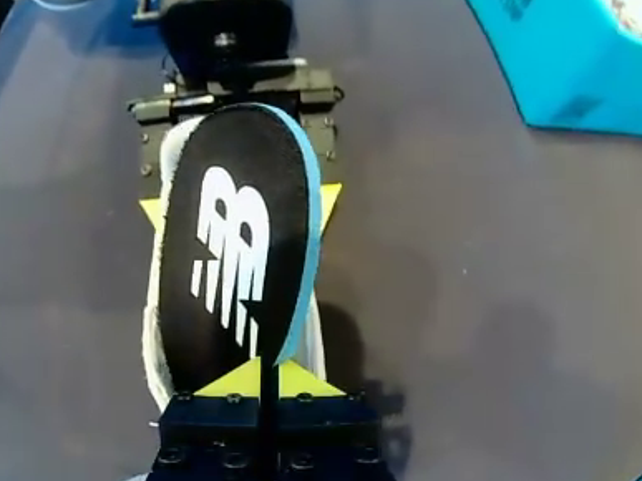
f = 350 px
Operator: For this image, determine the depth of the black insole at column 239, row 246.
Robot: ~118 millimeters
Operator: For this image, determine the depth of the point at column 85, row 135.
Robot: ~254 millimeters
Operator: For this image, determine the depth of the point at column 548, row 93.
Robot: ~229 millimeters
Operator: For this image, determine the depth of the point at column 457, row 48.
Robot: ~281 millimeters
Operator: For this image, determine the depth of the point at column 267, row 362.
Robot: ~109 millimeters
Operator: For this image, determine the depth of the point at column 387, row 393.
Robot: ~224 millimeters
